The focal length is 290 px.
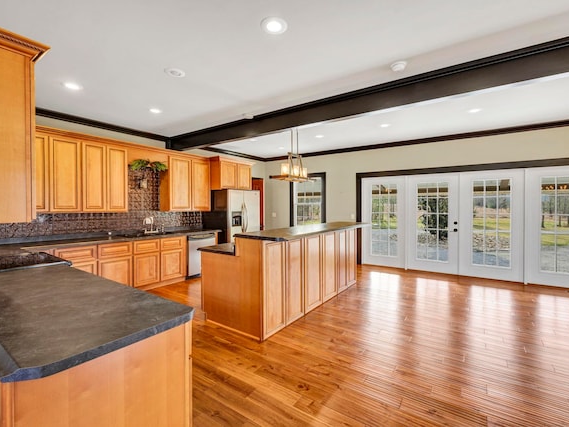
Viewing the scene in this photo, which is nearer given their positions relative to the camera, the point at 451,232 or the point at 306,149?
the point at 451,232

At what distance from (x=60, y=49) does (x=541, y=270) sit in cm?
679

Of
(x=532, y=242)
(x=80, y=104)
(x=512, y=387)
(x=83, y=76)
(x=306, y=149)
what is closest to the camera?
(x=512, y=387)

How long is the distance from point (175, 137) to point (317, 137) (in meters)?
2.66

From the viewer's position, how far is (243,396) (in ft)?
6.73

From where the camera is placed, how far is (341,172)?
652cm

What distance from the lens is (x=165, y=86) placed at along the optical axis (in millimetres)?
3182

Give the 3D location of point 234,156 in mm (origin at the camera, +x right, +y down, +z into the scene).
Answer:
(-1185, -1363, 6875)

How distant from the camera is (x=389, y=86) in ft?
9.71

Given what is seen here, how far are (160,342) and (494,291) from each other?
495 centimetres

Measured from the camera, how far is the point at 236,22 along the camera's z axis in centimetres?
206

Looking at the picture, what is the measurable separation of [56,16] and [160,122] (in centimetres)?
253

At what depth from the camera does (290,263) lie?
327 cm

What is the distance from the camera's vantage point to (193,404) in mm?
1986

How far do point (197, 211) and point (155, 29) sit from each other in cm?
406

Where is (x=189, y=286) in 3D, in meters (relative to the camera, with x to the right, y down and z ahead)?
(-1.54, 1.19, 4.70)

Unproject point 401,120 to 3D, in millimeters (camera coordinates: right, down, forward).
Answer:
(1772, -1405, 4273)

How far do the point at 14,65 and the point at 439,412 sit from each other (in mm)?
3206

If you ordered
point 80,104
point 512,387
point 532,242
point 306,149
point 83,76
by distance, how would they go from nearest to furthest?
point 512,387 → point 83,76 → point 80,104 → point 532,242 → point 306,149

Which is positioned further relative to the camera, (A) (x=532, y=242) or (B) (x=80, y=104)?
(A) (x=532, y=242)

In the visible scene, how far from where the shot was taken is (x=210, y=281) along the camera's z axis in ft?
11.0

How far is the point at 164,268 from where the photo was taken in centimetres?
470
